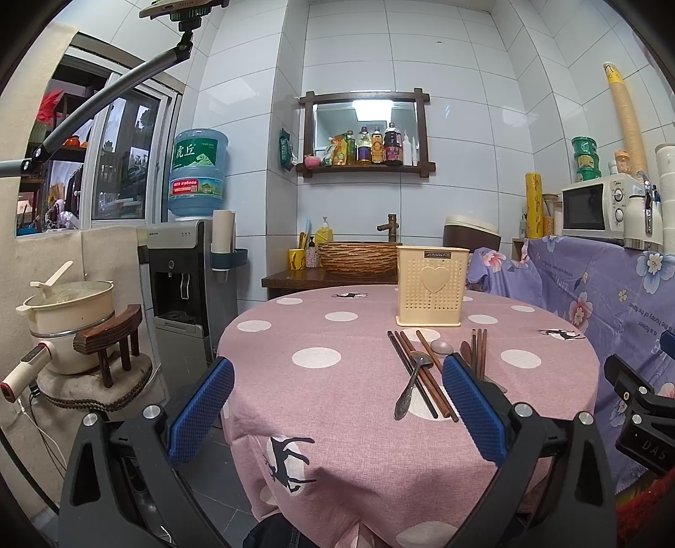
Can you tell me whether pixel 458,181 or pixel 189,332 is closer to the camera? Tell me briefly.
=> Pixel 189,332 sits closer.
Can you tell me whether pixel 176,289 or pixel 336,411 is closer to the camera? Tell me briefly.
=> Pixel 336,411 sits closer.
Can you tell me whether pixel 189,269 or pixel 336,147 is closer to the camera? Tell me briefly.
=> Pixel 189,269 sits closer.
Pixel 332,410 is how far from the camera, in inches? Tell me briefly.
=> 10 inches or so.
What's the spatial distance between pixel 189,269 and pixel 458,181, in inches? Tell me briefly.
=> roughly 56 inches
